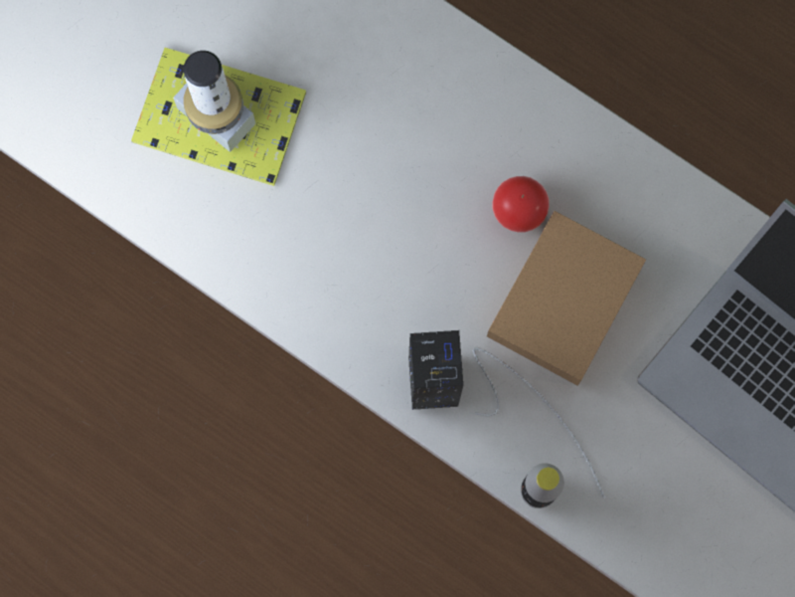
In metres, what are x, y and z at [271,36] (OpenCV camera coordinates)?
(-0.190, -0.396, 2.687)

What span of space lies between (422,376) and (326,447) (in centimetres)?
96.6

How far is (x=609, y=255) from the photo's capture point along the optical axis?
2568 millimetres

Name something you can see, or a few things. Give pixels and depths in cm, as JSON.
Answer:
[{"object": "box", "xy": [565, 298], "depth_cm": 255.5}, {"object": "can", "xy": [207, 82], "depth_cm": 242.6}]

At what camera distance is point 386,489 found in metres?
3.300

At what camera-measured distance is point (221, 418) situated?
3326mm

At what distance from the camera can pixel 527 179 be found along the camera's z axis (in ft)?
8.448

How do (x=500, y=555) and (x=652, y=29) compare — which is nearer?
(x=500, y=555)

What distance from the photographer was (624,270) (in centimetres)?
256.3

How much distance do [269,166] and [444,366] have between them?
457mm

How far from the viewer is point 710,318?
2588 millimetres

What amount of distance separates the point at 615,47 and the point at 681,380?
1094 millimetres

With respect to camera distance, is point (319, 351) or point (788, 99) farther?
point (788, 99)

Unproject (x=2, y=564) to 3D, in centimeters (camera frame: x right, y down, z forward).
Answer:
(-72.7, 48.9, 326.9)

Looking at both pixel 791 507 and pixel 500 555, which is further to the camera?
pixel 500 555

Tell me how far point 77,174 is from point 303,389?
32.94 inches

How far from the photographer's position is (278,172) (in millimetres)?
2642

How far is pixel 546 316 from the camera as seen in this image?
8.362 feet
